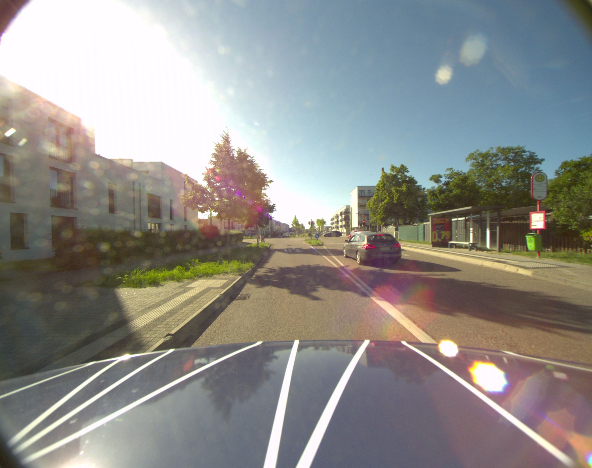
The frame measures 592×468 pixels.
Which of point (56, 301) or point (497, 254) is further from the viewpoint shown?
point (497, 254)

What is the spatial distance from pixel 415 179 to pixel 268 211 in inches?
880

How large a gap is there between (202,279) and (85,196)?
13775 millimetres

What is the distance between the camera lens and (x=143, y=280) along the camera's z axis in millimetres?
6090

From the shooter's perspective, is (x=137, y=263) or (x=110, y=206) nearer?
(x=137, y=263)

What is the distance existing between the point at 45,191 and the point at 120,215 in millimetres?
5191

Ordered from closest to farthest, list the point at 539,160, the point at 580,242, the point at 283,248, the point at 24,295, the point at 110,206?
the point at 24,295
the point at 580,242
the point at 110,206
the point at 283,248
the point at 539,160

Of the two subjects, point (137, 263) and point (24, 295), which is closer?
point (24, 295)

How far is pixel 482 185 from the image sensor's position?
30830 mm

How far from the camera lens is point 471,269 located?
8097mm

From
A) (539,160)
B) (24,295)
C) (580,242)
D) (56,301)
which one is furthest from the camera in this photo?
(539,160)

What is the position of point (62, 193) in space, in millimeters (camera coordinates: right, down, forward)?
(-14558, -2645, 12878)

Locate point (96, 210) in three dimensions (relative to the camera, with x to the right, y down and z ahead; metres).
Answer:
(-14.30, -1.83, 14.78)

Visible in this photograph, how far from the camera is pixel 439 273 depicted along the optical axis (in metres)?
7.85

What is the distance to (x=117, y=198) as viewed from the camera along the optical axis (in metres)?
16.6

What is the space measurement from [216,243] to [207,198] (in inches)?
423

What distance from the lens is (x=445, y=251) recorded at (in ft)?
41.5

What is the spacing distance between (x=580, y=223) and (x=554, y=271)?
4.39 meters

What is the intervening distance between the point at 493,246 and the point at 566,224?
400 cm

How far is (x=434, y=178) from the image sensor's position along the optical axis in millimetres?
32241

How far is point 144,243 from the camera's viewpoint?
1148cm

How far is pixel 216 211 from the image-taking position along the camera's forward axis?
12.1 metres

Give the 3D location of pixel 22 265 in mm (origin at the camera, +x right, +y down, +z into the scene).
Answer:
(-11942, 1265, 9048)
